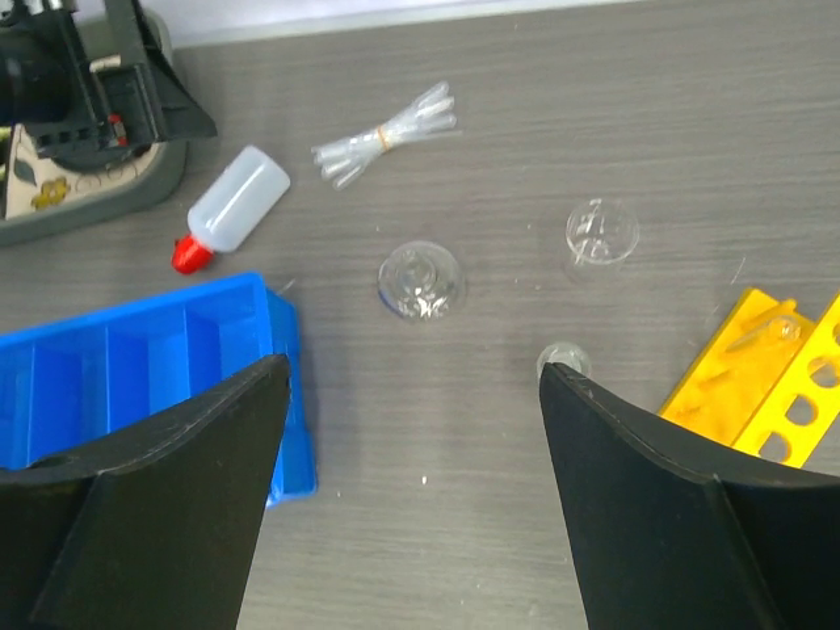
- Would the red cap at pixel (190, 256) slide through a gap that the white squeeze bottle at pixel (252, 184) only barely fits through?
A: no B: yes
- B
- Photographed from the same distance, which would take up more pixels in the image, the white squeeze bottle at pixel (252, 184) or the red cap at pixel (190, 256)?
A: the red cap B: the white squeeze bottle
- B
- Should someone behind the camera, looking the same way, grab the red cap at pixel (190, 256) with their left or right hand to avoid reaching across their body?
A: left B: right
- A
- If I flick the blue bin at pixel (83, 377) sideways toward whichever left-or-right border of the image is closest, does it go left or right?
A: right B: left
- B
